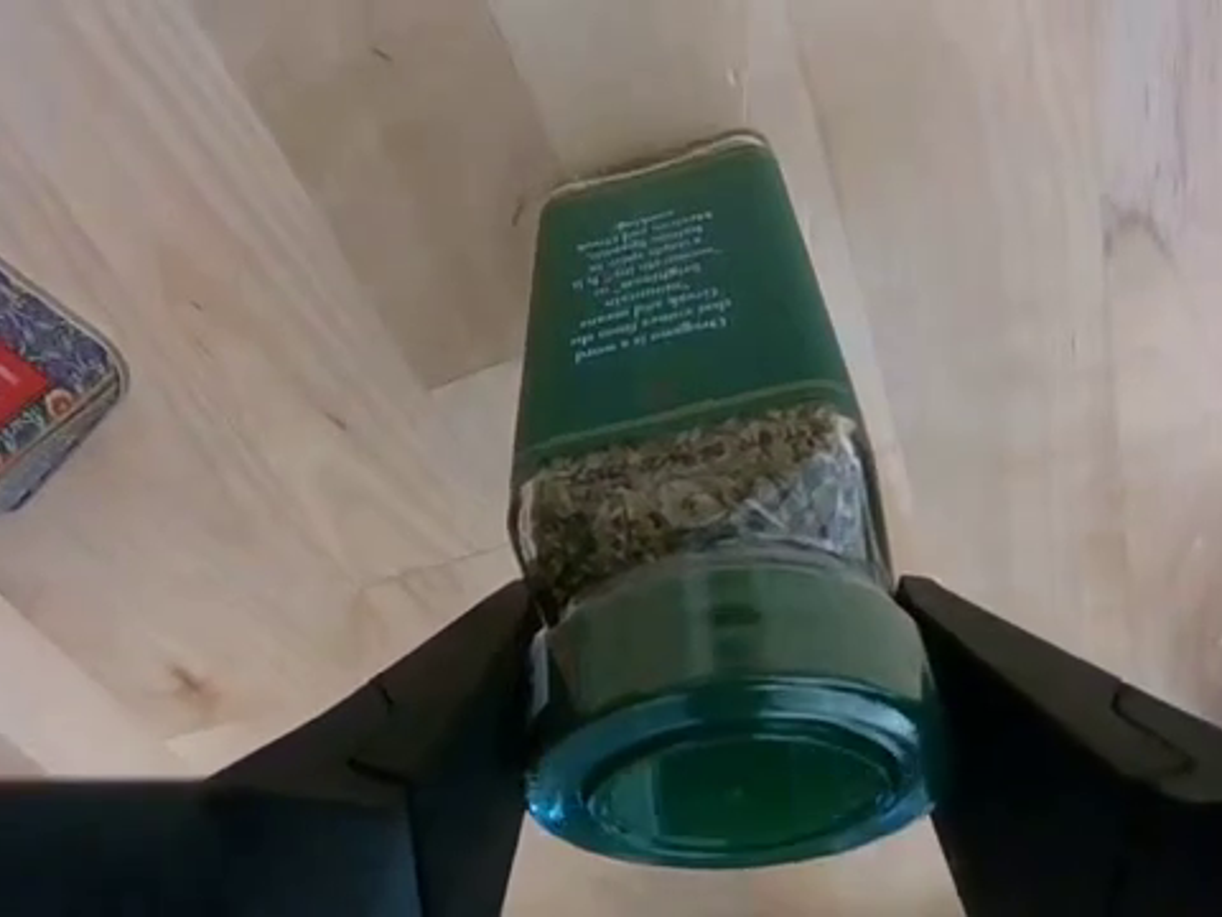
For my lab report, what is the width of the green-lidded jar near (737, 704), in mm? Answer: Around 41 mm
